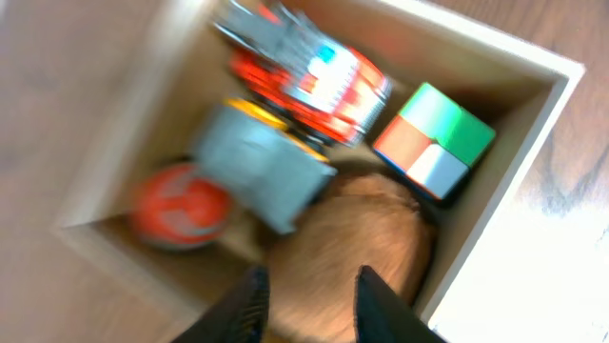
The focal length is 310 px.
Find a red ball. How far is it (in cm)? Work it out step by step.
Position in the image: (183, 209)
Opposite edges: (141, 194), (224, 222)
Span in the image = sqrt((224 - 141)**2 + (222 - 194)**2) = 88 px
Real span ~ 5.3 cm
Depth = focal length * real span / span in the image = 310 * 5.3 / 88 = 18.7 cm
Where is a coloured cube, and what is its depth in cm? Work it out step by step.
Position in the image: (432, 143)
Opposite edges: (398, 114), (469, 168)
Span in the image = sqrt((469 - 398)**2 + (168 - 114)**2) = 89 px
Real span ~ 5.2 cm
Depth = focal length * real span / span in the image = 310 * 5.2 / 89 = 18.1 cm
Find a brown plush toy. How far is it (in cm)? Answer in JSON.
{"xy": [364, 228], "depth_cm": 16.2}
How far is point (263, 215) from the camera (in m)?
0.19
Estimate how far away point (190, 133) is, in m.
0.23
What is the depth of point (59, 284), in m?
0.30
